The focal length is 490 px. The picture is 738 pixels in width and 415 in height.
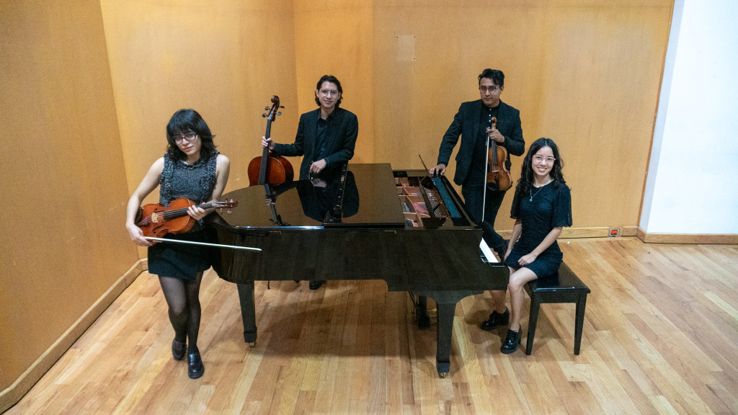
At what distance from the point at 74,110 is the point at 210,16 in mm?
1262

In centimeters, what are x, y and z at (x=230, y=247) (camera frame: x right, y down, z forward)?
(-61, 17, 214)

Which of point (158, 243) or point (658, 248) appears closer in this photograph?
point (158, 243)

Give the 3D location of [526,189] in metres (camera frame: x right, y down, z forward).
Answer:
(0.83, -0.09, 2.57)

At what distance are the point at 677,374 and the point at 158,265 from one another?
258cm

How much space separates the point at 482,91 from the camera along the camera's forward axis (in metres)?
2.97

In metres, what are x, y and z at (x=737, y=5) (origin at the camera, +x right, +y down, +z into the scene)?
(2.68, -1.47, 3.56)

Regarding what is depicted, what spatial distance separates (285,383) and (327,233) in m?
0.86

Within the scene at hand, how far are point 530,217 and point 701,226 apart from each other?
8.04ft

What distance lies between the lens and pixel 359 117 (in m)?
4.09

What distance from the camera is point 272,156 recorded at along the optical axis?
10.2 ft

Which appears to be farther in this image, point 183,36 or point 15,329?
point 183,36

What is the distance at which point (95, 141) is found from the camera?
9.93ft

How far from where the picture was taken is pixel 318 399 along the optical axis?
2301mm

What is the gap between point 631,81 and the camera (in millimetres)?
3881

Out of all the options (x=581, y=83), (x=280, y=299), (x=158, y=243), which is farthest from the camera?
(x=581, y=83)

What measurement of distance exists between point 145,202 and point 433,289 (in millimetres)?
2371

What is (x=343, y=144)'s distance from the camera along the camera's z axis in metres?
3.19

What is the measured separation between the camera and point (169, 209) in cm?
215

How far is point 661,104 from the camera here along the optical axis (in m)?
3.88

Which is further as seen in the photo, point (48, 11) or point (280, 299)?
point (280, 299)

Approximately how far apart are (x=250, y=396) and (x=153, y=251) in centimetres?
82

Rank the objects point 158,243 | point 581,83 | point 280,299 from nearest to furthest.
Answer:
point 158,243 < point 280,299 < point 581,83
